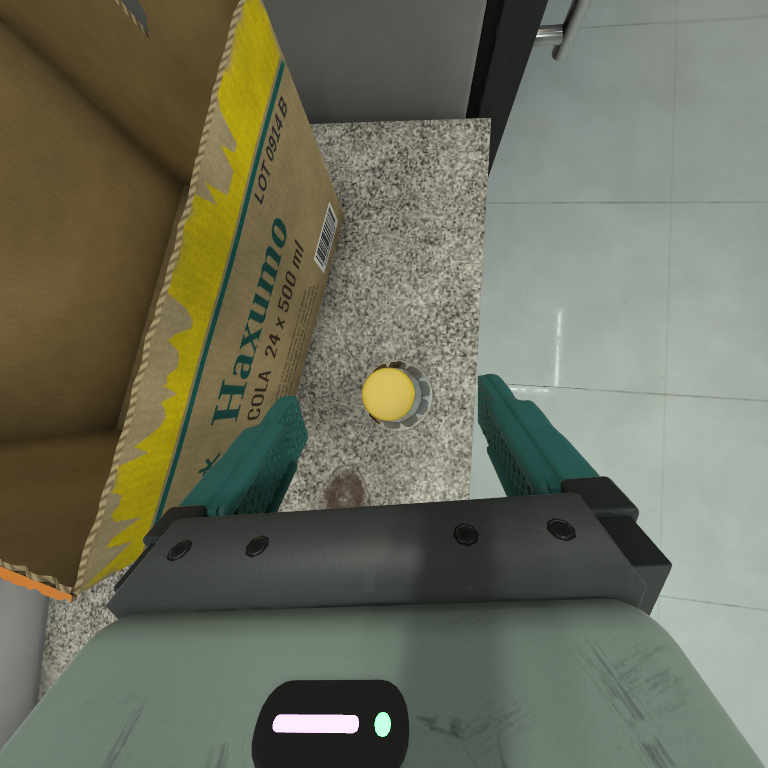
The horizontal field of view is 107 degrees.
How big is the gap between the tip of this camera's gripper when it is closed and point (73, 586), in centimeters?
21.8

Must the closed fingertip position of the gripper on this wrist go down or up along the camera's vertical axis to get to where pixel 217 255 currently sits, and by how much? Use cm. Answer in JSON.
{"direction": "up", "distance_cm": 10.5}

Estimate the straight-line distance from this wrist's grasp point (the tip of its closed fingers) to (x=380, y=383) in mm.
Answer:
19

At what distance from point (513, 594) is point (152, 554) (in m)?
0.07

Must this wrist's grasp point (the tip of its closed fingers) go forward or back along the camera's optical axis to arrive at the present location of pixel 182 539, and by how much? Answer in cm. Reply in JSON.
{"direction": "back", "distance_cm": 8.9}

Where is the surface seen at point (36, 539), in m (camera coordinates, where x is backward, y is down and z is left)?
(-0.198, 0.109, 0.243)

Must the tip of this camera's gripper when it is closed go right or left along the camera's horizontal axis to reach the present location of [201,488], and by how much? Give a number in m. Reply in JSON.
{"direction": "left", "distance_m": 0.062}

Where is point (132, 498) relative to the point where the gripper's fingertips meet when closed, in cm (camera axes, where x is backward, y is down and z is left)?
(-3.4, 6.3, 16.8)

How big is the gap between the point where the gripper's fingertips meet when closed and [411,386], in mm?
21

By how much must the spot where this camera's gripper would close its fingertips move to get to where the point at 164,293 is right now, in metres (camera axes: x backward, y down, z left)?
(-0.020, -0.068, 0.136)

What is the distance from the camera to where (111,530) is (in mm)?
179

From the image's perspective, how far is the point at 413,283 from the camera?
0.40 m

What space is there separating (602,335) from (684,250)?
0.49 meters

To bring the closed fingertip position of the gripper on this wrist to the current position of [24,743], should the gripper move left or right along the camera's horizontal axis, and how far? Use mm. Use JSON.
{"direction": "left", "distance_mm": 49}

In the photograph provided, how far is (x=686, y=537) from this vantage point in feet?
3.75

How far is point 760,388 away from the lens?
1.14m

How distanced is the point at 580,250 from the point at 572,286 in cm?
16.3

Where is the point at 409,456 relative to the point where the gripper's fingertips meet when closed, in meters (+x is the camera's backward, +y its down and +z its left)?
(-0.233, 0.086, -0.033)

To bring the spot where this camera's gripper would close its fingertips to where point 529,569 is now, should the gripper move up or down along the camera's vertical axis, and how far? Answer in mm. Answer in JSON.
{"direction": "down", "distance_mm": 18}

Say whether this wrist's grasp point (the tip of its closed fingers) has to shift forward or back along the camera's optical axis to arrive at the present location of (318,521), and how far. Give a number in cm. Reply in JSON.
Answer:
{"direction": "back", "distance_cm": 9.0}
